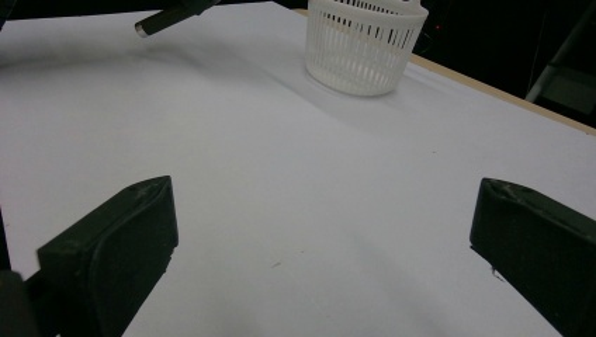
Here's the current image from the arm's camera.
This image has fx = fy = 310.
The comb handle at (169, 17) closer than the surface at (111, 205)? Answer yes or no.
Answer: no
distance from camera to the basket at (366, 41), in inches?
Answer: 12.6 inches
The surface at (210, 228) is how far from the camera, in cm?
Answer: 20.1 centimetres
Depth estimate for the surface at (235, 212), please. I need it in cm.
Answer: 21.3 centimetres
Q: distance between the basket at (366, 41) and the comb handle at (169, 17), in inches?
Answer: 9.3 inches
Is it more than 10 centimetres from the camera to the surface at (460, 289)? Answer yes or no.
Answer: yes
